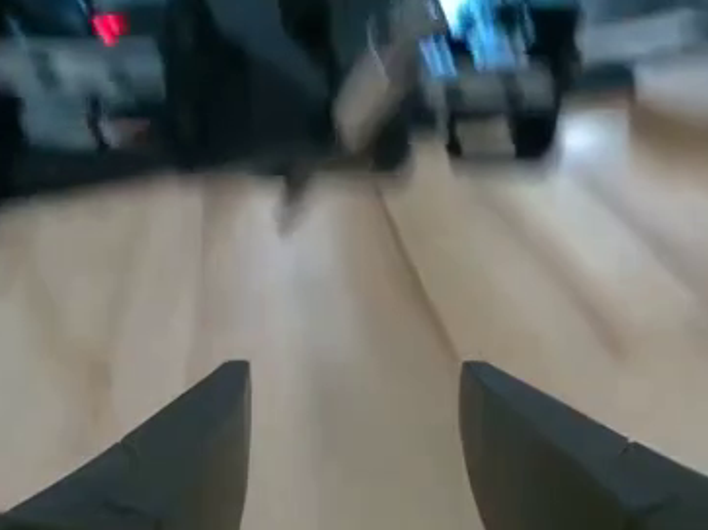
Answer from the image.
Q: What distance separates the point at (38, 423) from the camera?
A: ~12.4 inches
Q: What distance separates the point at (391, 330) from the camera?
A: ~13.8 inches
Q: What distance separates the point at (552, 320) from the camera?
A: ~13.5 inches
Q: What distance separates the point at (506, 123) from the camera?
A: ~8.6 inches
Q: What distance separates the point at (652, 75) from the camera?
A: ~21.5 inches
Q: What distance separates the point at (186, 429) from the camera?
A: ~3.0 inches
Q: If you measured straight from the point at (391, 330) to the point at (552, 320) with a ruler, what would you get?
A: ~3.3 inches
